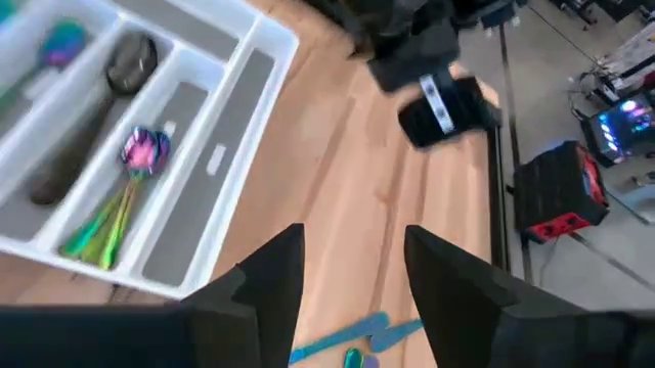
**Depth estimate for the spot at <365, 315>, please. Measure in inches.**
14.7 in

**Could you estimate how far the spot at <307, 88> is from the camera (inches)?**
19.9 in

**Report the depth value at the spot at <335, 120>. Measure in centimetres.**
50.2 cm

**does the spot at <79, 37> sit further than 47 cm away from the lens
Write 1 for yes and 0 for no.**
0

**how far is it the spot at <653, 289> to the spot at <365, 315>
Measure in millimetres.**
2975 mm

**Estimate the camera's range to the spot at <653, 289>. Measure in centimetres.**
227.3 cm

